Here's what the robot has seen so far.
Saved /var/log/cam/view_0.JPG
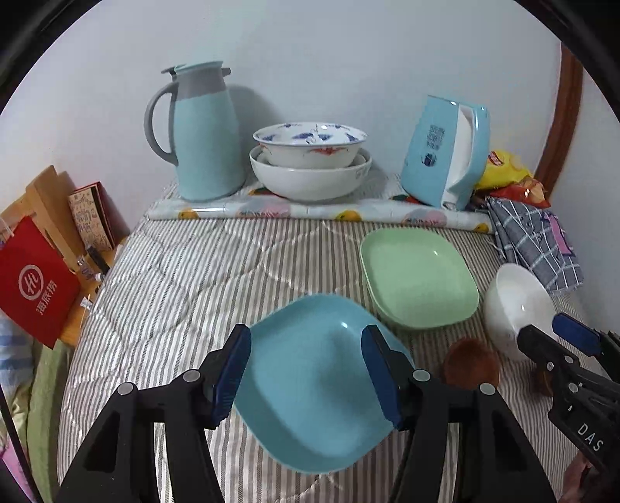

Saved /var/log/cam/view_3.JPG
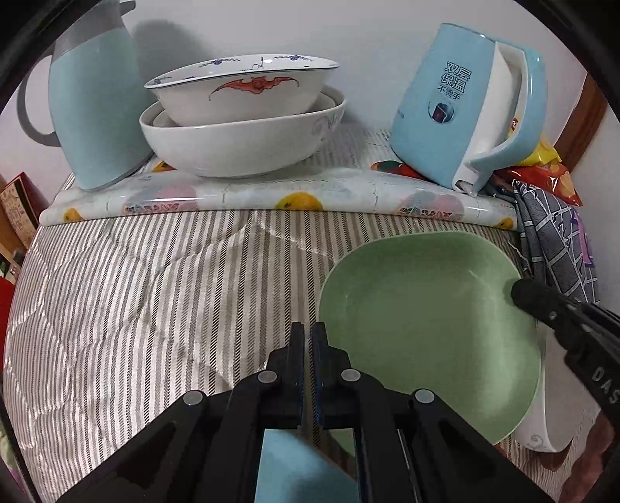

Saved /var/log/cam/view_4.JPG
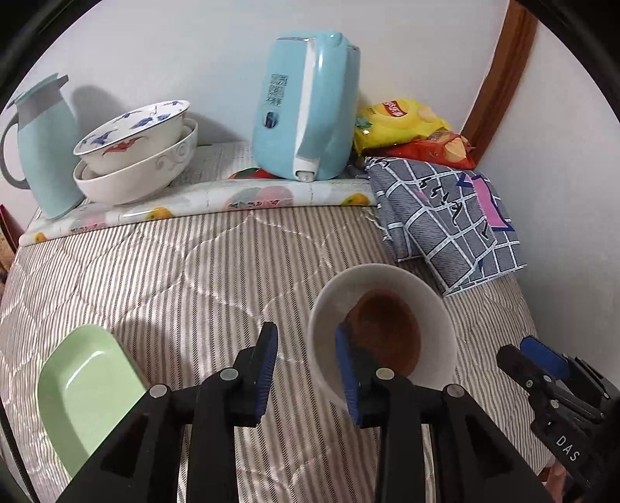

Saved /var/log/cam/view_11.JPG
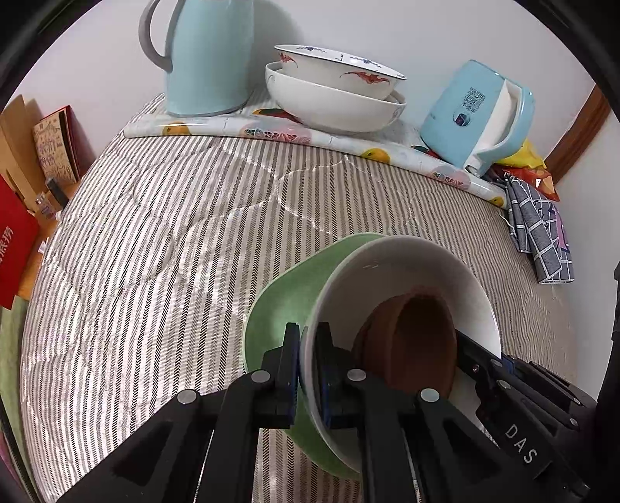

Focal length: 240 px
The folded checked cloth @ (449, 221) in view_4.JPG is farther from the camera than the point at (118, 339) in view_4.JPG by 100 mm.
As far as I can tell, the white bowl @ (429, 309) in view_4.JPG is 181 mm from the camera.
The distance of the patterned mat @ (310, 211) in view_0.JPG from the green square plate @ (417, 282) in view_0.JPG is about 176 mm.
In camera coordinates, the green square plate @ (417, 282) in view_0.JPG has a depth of 276 mm.
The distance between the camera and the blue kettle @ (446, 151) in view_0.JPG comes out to 299 mm.
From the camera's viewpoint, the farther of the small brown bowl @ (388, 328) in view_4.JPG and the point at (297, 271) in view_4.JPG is the point at (297, 271) in view_4.JPG.
